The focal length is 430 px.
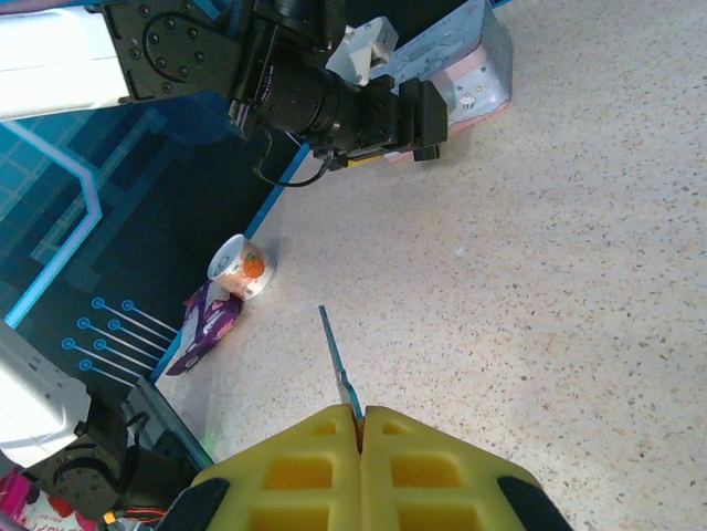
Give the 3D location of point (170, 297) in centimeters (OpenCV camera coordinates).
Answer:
(-32.3, 4.7, 75.5)

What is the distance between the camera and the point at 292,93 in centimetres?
31.5

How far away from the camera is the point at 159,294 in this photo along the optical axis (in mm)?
743

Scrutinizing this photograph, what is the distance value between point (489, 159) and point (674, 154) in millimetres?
163

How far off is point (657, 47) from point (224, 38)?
357mm

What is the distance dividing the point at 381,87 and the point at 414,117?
0.127 ft

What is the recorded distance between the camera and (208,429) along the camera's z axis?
1.636ft

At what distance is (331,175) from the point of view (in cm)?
67.5

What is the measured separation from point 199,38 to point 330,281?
29.1 centimetres

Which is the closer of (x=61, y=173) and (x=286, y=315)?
(x=286, y=315)

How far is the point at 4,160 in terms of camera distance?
0.604m

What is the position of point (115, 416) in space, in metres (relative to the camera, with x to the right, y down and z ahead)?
(-0.233, 0.142, 0.417)

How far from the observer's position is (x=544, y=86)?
0.442 meters

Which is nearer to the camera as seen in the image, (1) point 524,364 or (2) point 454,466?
(2) point 454,466

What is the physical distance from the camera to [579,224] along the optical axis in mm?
319

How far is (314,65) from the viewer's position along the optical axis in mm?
332

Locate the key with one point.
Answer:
[339,360]

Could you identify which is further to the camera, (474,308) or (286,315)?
(286,315)
